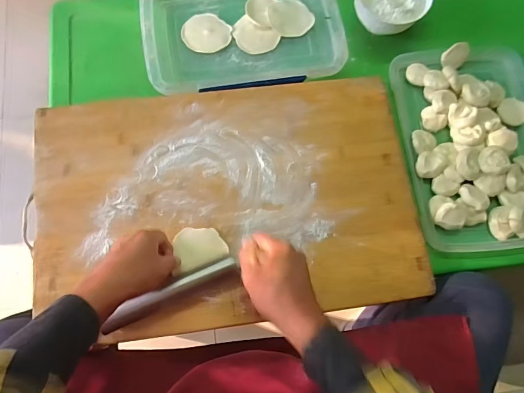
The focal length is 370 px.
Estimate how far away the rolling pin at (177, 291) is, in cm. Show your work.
Edges: (101, 326), (234, 260)
Real span ≈ 20.2 cm
Span in the image = √((234 - 101)² + (326 - 260)²) = 148 px
Depth = focal length × real span / span in the image = 370 × 20.2 / 148 = 50.5 cm
